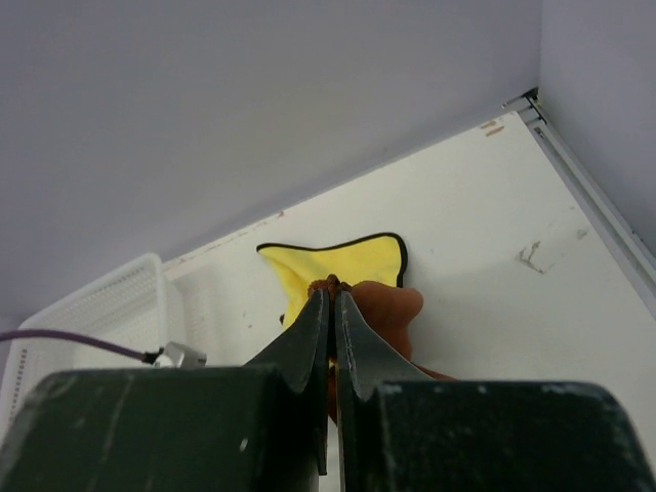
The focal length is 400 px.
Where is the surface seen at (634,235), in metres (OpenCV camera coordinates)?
(0.398, -0.023, 0.531)

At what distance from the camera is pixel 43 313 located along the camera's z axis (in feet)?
2.44

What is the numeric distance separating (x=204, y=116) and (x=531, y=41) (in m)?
0.50

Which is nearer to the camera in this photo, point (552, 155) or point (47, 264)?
point (552, 155)

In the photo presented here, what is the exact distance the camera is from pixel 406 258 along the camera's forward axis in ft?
2.01

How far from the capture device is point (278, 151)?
67.3 cm

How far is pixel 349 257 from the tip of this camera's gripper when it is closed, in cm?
51.0

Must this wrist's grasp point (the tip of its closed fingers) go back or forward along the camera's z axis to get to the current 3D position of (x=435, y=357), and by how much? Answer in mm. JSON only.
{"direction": "forward", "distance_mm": 388}

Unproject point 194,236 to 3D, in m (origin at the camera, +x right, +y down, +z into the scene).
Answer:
(-0.283, -0.032, 0.802)

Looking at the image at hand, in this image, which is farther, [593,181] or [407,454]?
[593,181]

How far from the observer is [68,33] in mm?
463

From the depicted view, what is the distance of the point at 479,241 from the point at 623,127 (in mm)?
222

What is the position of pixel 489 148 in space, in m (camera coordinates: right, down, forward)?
(0.248, -0.169, 0.651)

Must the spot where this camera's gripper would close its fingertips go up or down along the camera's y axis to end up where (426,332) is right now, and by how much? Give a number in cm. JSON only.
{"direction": "down", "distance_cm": 9.3}

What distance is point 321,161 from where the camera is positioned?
714 millimetres

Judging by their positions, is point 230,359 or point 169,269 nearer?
point 230,359

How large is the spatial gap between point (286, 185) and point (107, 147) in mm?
292

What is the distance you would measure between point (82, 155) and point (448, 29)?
56.4cm

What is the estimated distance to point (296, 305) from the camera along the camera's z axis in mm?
654

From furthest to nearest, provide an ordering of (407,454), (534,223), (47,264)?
1. (47,264)
2. (534,223)
3. (407,454)

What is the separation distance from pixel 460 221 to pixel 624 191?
8.48 inches

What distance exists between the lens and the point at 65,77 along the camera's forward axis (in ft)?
1.65

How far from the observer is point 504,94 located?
0.68 metres

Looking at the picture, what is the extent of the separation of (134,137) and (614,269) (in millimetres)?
680

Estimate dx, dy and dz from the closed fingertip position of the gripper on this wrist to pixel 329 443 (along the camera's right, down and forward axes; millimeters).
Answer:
(-8, 241, 394)

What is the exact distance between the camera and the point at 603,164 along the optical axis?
1.834 ft

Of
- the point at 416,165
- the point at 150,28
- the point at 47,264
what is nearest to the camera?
the point at 150,28
